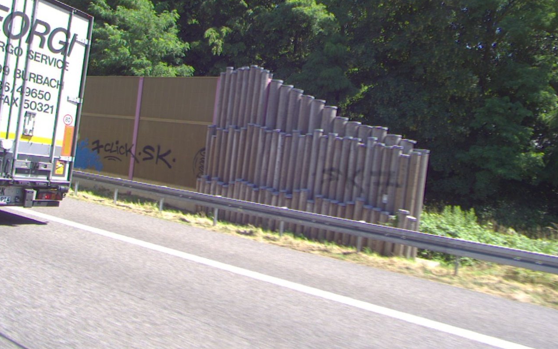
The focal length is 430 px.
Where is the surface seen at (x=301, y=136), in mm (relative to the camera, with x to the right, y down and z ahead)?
(684, -1117, 13300)

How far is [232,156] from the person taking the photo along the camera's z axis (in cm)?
1457

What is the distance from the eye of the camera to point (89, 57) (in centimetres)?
720

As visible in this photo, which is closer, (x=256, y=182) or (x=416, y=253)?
(x=416, y=253)

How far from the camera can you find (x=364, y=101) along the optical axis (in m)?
24.5

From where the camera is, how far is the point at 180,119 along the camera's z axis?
16254mm

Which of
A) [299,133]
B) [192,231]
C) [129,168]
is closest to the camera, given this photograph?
[192,231]

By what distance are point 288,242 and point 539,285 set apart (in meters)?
5.28

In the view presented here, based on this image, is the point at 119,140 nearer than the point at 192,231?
No

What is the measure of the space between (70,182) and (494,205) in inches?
888

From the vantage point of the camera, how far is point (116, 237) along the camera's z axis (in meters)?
7.75

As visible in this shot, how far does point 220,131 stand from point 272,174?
8.08 ft

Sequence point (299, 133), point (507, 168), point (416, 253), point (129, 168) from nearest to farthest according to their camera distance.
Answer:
point (416, 253) < point (299, 133) < point (129, 168) < point (507, 168)

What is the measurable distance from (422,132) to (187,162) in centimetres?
1282

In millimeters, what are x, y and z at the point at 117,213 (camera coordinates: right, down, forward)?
(-4083, 952, 10790)

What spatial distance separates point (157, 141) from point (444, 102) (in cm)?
1475

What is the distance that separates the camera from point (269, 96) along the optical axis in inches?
569

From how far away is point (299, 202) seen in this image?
13027 millimetres

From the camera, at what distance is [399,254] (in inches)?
452

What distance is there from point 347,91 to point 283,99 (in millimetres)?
10965

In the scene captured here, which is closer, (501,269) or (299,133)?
(501,269)

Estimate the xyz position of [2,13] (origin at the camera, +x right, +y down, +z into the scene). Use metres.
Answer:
(-3.83, -2.14, 5.85)

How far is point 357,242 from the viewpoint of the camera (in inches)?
473
